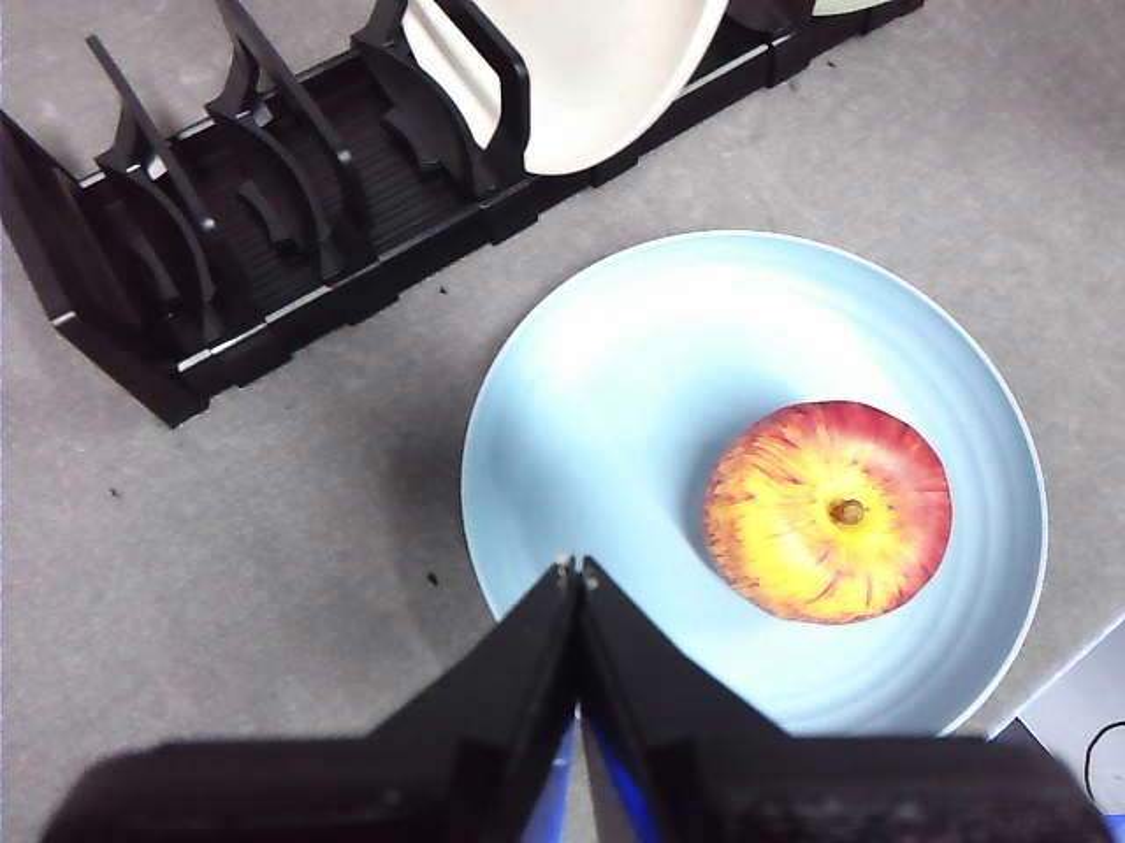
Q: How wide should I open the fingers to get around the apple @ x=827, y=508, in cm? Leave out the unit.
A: 7.7
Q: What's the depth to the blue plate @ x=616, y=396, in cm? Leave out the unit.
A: 31.4
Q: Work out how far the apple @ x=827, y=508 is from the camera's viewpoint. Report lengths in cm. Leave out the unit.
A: 25.1
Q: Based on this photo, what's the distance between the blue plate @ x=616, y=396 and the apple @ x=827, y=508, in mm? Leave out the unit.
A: 97
